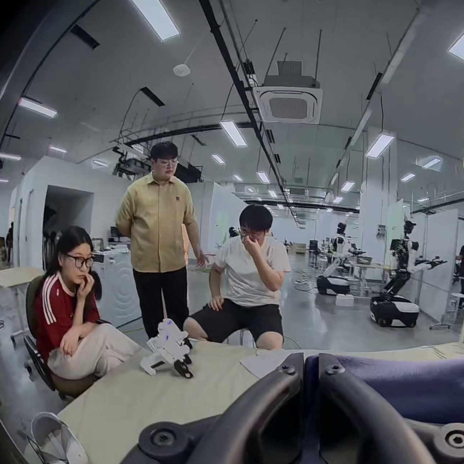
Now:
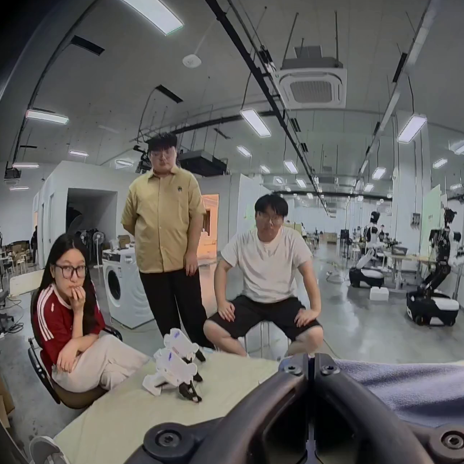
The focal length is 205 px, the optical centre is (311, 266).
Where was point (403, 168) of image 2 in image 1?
[371, 182]
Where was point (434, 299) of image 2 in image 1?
[395, 303]
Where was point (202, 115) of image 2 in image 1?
[182, 121]
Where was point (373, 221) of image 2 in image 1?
[339, 232]
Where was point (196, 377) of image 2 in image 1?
[186, 359]
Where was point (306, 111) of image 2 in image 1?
[282, 125]
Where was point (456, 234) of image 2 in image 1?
[414, 243]
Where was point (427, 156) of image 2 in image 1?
[394, 171]
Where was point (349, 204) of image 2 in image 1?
[318, 215]
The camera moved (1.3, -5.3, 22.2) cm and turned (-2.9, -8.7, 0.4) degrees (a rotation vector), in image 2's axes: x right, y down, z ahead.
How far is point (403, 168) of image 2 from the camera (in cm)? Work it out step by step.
Match in image 1: (371, 182)
Lens distortion: too large to triangulate
Depth by eye ≈ 519.8 cm
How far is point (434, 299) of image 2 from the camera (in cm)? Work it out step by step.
Match in image 1: (395, 303)
Lens distortion: too large to triangulate
Depth by eye ≈ 230.2 cm
